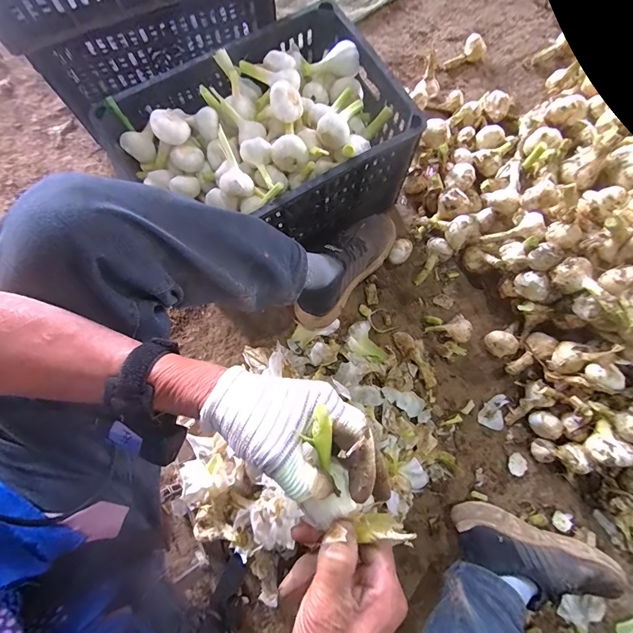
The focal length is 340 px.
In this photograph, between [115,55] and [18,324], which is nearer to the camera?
[18,324]

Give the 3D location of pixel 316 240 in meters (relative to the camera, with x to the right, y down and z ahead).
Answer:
(-0.001, -0.152, 0.673)

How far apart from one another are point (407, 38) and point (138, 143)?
0.708 m

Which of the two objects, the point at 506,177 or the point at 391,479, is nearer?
the point at 391,479

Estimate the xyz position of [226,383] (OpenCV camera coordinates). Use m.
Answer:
(-0.068, 0.051, 0.258)

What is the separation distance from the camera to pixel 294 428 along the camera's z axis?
9.52 inches

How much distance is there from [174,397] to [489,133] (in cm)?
78.3

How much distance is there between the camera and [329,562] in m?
0.231

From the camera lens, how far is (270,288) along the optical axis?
0.491 m

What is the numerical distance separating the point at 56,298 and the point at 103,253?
0.052 m

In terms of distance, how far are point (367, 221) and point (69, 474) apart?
0.589 m

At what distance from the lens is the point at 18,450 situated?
0.333m

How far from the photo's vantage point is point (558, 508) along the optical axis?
0.619 meters

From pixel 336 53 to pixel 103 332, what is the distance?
0.557 meters

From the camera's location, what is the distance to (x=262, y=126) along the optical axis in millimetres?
544

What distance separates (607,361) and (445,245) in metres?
0.314

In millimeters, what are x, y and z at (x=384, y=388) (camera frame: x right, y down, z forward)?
(122, 130, 611)

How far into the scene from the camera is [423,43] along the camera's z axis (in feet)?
2.721

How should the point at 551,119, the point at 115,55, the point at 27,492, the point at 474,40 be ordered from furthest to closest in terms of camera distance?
the point at 474,40 > the point at 551,119 > the point at 115,55 > the point at 27,492

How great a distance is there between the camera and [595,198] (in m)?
0.546

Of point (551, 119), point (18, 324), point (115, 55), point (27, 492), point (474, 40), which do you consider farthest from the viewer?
point (474, 40)

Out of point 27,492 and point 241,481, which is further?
point 241,481

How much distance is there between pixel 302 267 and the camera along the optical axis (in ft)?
1.744
